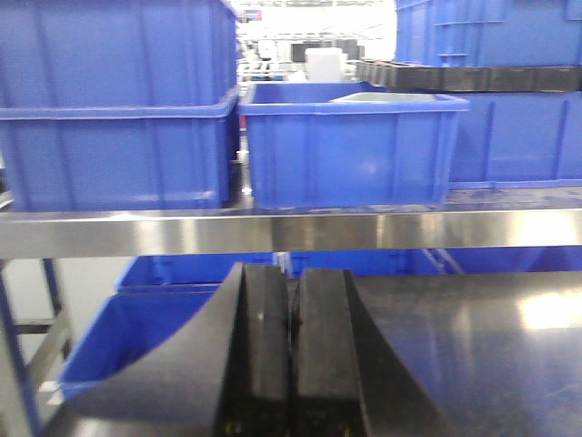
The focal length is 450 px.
What's the distance from my viewpoint to the surface at 211,130? Answer: around 0.649 metres
Seen from the camera, which is farther off, the surface at 85,70 or the surface at 353,388? Answer: the surface at 85,70
Tell me which of the surface at 255,354 and the surface at 184,185 sits nearer to the lens. Answer: the surface at 255,354
distance the surface at 353,388 and the surface at 184,185 Answer: around 0.611 metres
